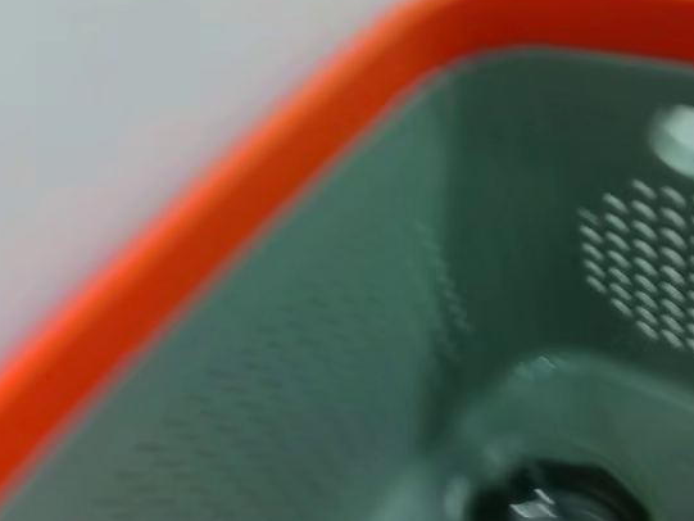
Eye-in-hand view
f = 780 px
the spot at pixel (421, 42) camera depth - 249 mm
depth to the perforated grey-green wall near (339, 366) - 281 mm
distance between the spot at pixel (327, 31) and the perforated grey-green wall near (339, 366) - 116 mm
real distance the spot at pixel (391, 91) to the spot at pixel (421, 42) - 18 mm
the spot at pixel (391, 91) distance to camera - 249 mm
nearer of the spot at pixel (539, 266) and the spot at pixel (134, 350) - The spot at pixel (134, 350)
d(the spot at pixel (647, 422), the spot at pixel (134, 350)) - 226 mm
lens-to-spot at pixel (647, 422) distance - 336 mm
